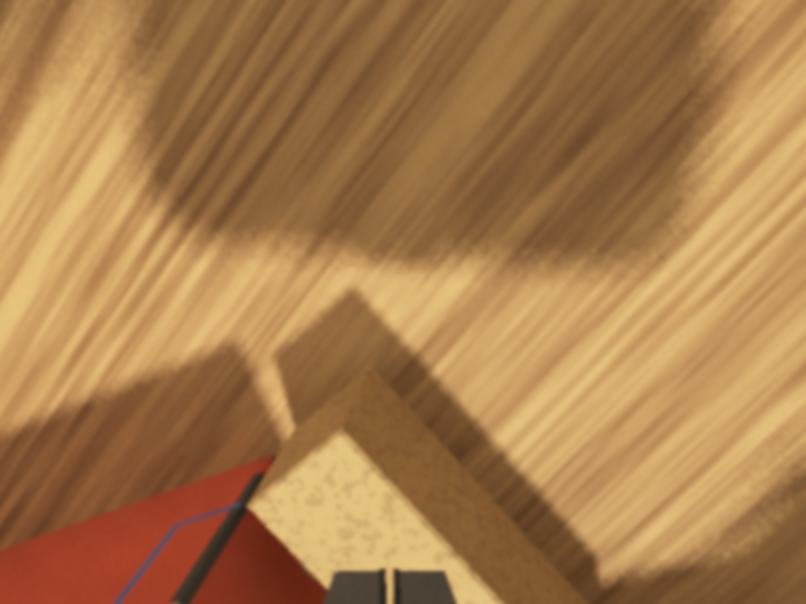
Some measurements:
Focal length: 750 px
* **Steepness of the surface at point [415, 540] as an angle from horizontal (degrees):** 0
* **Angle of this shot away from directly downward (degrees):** 14
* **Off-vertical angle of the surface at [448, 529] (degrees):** 1
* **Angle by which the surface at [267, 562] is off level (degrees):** 90
